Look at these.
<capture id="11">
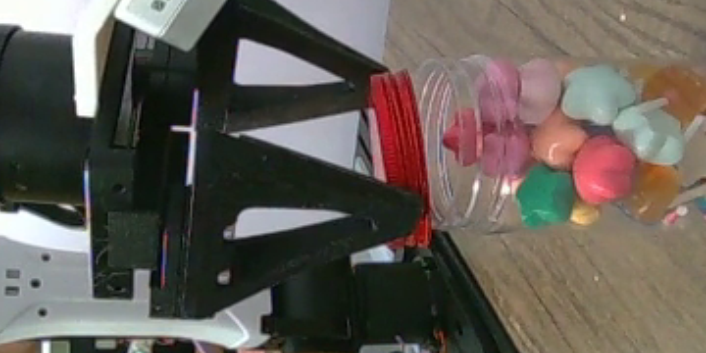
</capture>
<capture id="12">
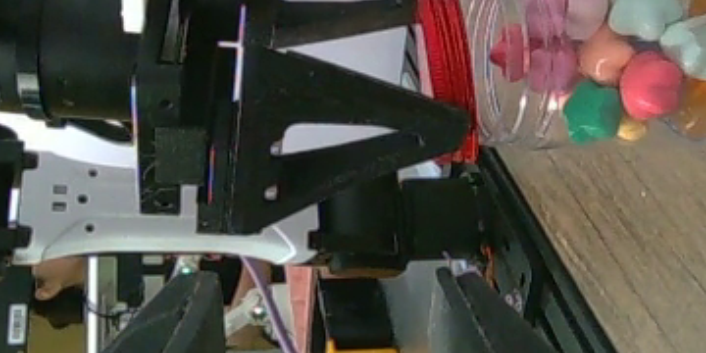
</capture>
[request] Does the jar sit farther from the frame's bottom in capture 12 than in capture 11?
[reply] yes
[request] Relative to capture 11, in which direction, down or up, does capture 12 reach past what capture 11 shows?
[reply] down
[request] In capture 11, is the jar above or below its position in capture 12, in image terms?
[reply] below
